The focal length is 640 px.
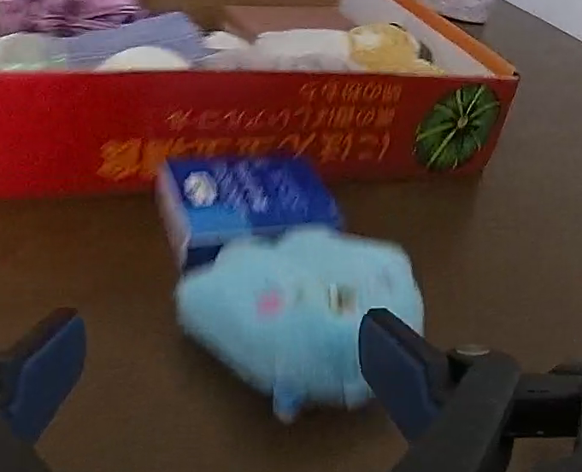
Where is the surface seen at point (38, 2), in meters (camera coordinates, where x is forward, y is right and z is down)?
(0.373, -0.164, -0.151)

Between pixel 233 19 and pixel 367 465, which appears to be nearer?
pixel 367 465

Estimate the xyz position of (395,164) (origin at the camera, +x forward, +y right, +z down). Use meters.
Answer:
(0.349, 0.058, -0.039)

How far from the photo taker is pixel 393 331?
13.2 cm

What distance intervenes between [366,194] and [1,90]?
0.195 metres

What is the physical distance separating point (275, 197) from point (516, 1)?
733 millimetres

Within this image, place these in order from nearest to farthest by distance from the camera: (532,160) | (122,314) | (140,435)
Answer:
(140,435) → (122,314) → (532,160)

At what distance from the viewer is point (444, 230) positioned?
1.085 ft

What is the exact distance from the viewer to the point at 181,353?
0.760 ft

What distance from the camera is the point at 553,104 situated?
0.523 metres

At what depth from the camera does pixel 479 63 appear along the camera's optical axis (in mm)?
374

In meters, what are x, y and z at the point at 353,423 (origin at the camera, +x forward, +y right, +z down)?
(0.221, 0.023, 0.067)

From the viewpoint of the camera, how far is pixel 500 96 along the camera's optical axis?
34.6cm

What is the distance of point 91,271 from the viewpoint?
0.255 m

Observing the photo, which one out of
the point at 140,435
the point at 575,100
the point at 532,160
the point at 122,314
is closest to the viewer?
the point at 140,435

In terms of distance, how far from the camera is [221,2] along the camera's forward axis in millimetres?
470

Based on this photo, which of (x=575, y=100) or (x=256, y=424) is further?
(x=575, y=100)

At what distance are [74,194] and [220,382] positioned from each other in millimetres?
122

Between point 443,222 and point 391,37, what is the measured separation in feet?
0.429

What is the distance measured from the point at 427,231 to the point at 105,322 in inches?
6.76

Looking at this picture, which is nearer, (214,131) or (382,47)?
(214,131)

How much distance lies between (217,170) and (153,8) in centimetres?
22.6

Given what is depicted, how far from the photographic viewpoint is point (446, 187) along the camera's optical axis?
14.47 inches
